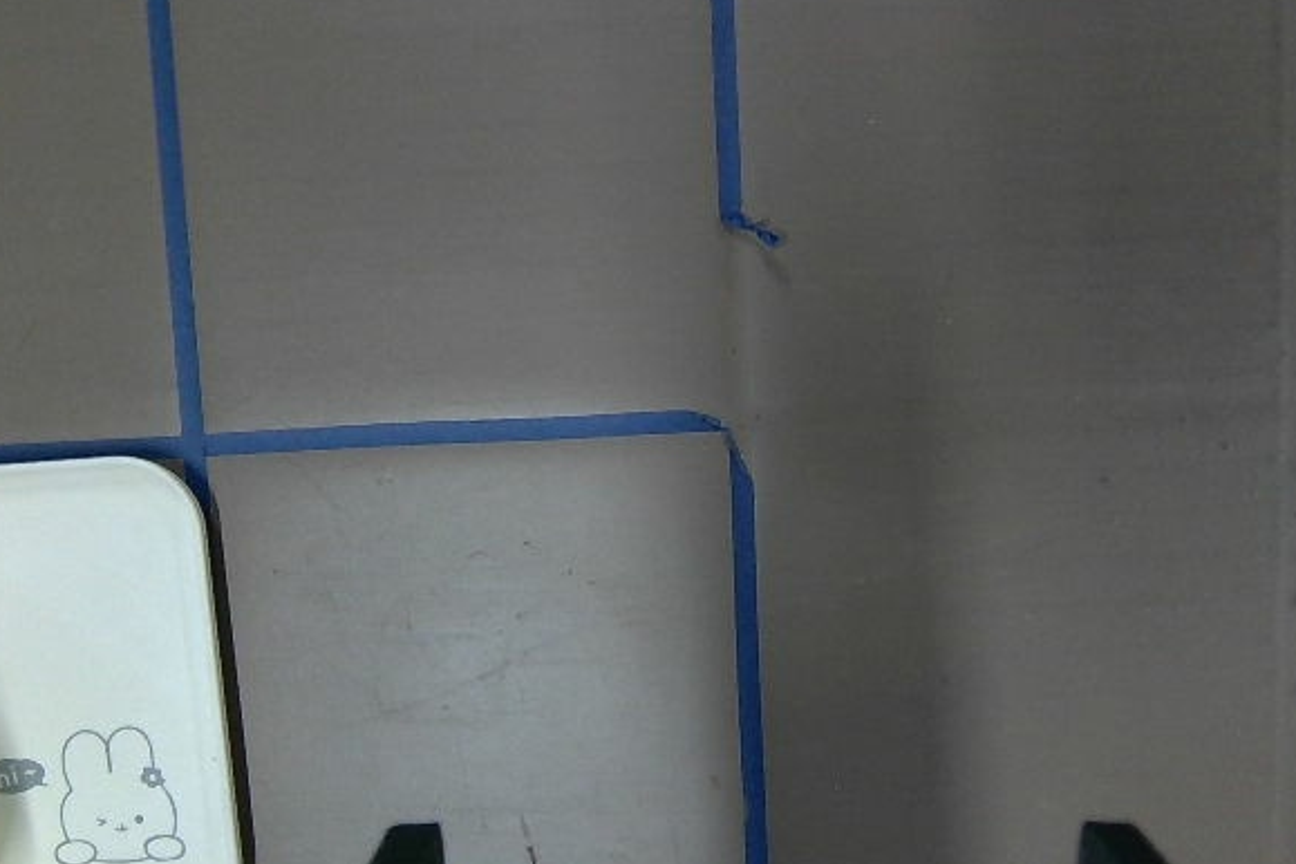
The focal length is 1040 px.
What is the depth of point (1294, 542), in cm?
45.9
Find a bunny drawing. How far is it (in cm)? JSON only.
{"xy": [119, 813], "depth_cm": 46.9}
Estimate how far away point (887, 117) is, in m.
0.443
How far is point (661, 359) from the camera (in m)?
0.452
